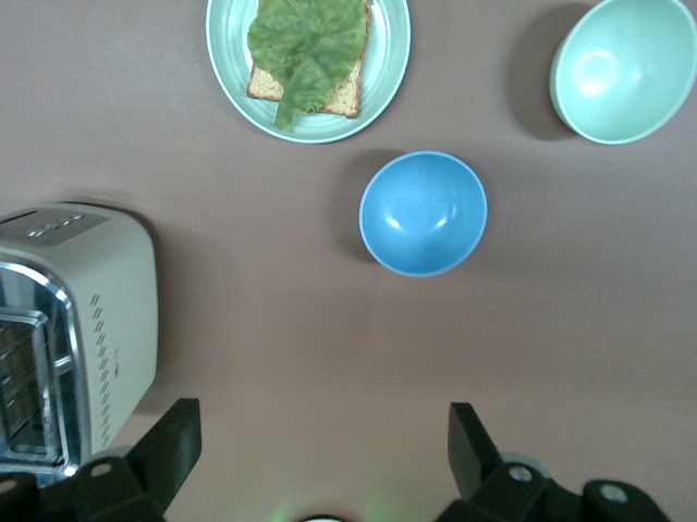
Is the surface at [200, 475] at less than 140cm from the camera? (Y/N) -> Y
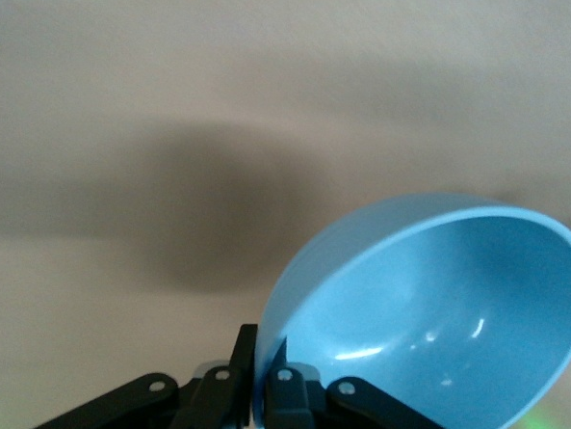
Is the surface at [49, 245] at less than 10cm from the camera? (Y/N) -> N
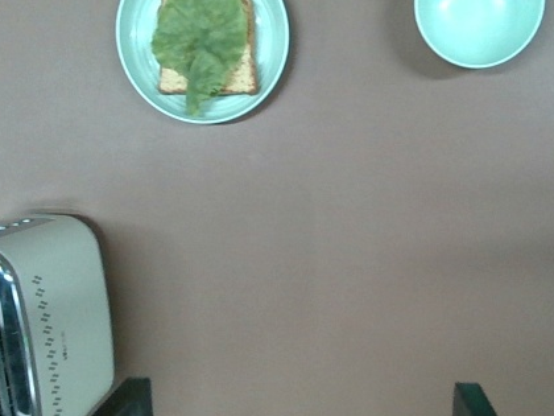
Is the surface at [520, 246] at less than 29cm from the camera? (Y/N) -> N
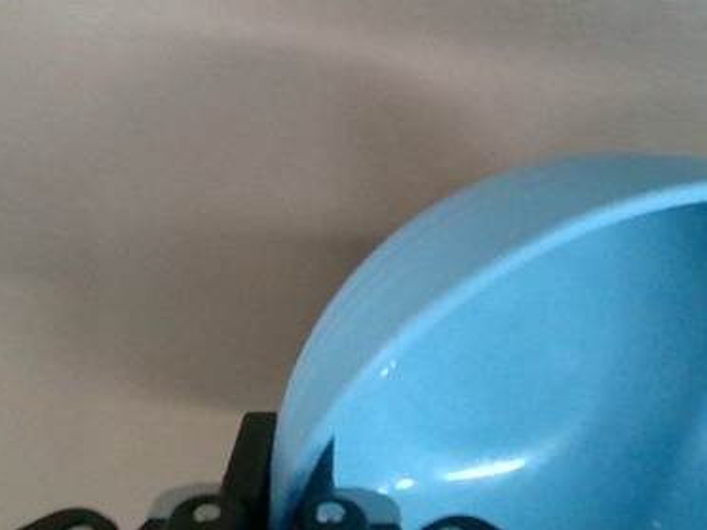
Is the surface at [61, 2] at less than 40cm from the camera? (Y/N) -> Y
